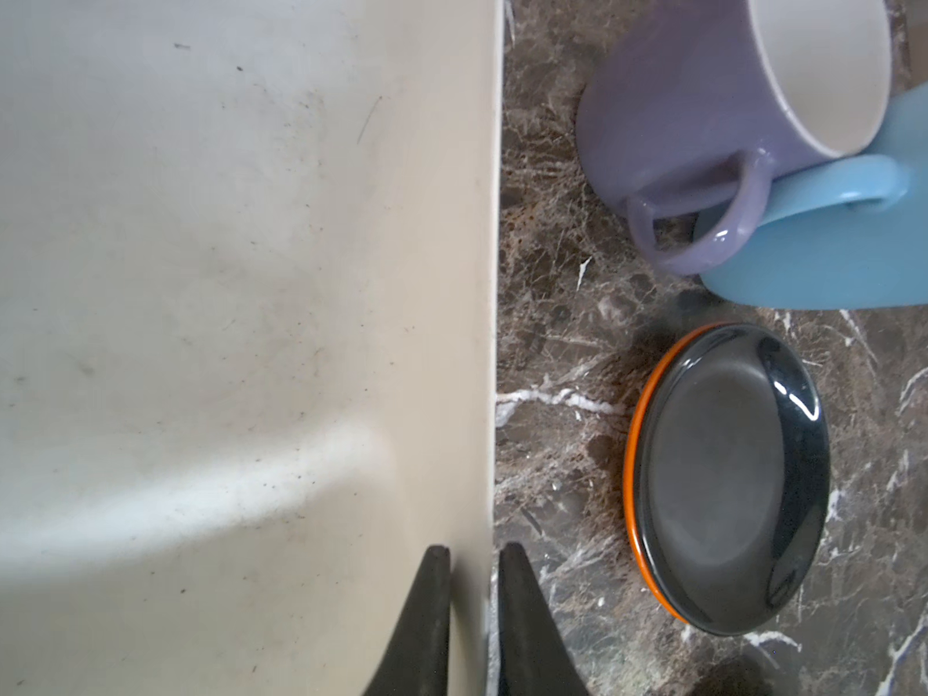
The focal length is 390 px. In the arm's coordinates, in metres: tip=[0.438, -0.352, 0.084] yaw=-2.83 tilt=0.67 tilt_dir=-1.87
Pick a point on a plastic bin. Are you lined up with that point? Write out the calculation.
Plastic bin: at (192, 302)
Spot straight below the gripper: (468, 574)
Offset right in the picture ≈ -0.069 m
Offset up in the picture ≈ 0.066 m
Picture right, in the arm's axes = (cos(yaw), sin(yaw)) = (cos(-2.83), sin(-2.83)) = (-0.952, -0.307)
Picture up, in the arm's axes = (-sin(yaw), cos(yaw)) = (0.307, -0.952)
Move = offset right × picture right + offset up × picture up = -0.069 × (-0.952, -0.307) + 0.066 × (0.307, -0.952) = (0.086, -0.042) m
New position = tip + move = (0.438, -0.352) + (0.086, -0.042) = (0.524, -0.394) m
Length of the move = √(0.086² + (-0.042)²) = 0.096 m
Lined up (within 0.02 m)? 0.096 ≥ 0.02, so no
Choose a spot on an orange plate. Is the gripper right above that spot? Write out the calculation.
Orange plate: at (631, 459)
Spot straight below the gripper: (468, 574)
Offset right in the picture ≈ 0.103 m
Offset up in the picture ≈ 0.008 m
Picture right, in the arm's axes = (cos(yaw), sin(yaw)) = (cos(-2.83), sin(-2.83)) = (-0.952, -0.307)
Picture up, in the arm's axes = (-sin(yaw), cos(yaw)) = (0.307, -0.952)
Move = offset right × picture right + offset up × picture up = 0.103 × (-0.952, -0.307) + 0.008 × (0.307, -0.952) = (-0.096, -0.039) m
New position = tip + move = (0.438, -0.352) + (-0.096, -0.039) = (0.342, -0.391) m
Length of the move = √((-0.096)² + (-0.039)²) = 0.104 m
Lined up (within 0.02 m)? 0.104 ≥ 0.02, so no
